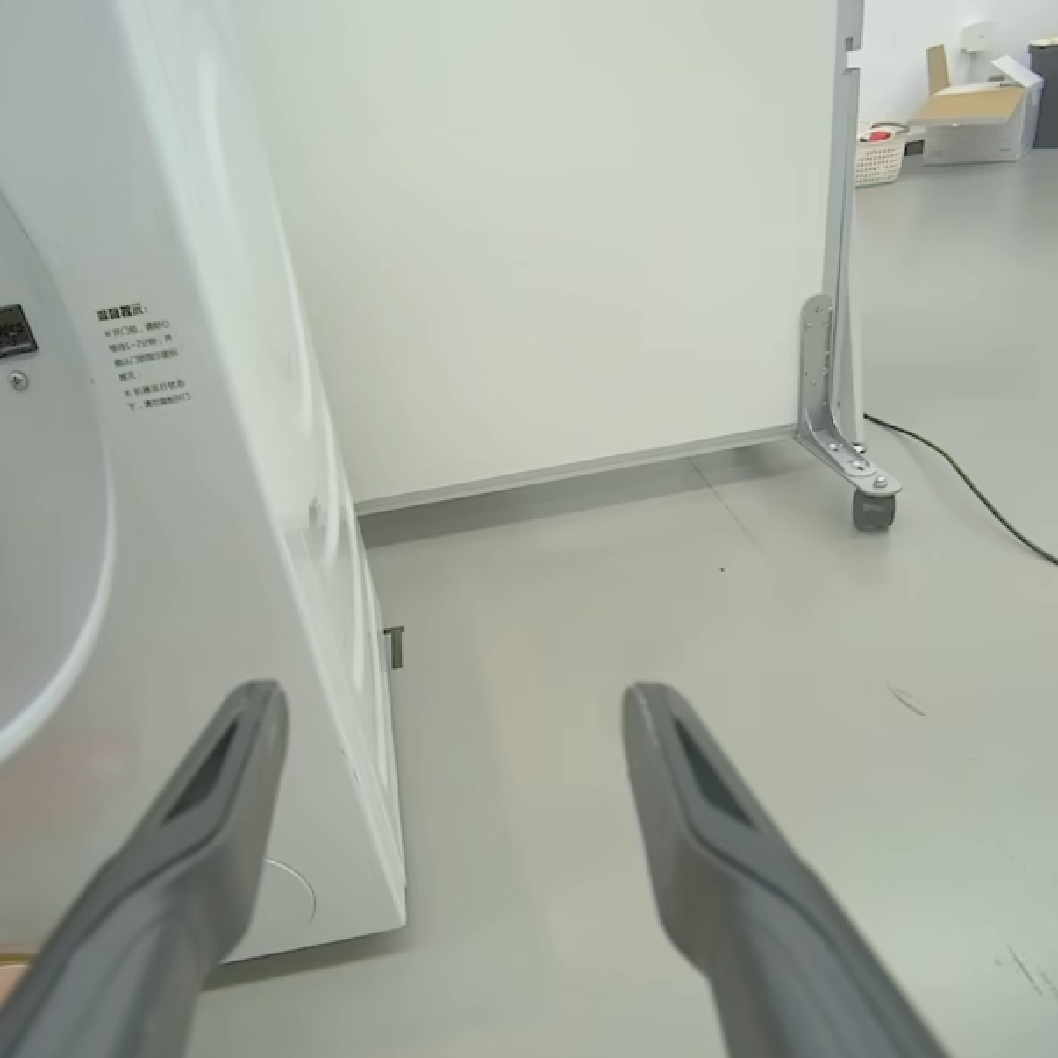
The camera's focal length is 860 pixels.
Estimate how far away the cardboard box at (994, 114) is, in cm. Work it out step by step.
True size ≈ 30.3 cm
Edges: (925, 103), (1035, 121)
Size in the image = √((1035 − 925)² + (121 − 103)²) = 111 px
Depth = focal length × true size / size in the image = 860 × 30.3 / 111 = 234.8 cm
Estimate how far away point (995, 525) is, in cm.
89.6
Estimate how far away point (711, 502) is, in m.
1.048
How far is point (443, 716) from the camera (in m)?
0.792
